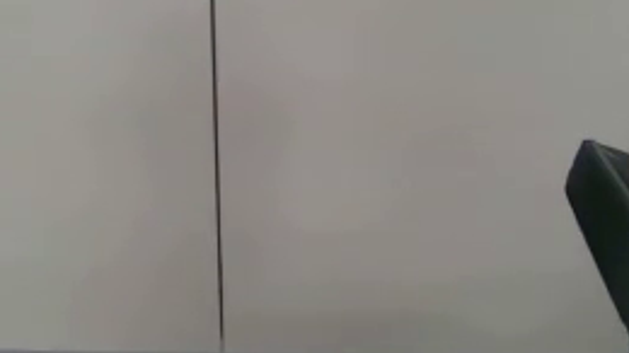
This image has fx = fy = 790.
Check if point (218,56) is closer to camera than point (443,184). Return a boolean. true
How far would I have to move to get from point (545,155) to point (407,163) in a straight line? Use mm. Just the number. 106
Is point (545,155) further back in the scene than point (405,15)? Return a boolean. true
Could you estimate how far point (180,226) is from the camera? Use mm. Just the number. 665
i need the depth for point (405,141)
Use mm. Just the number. 623
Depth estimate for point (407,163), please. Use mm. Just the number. 636
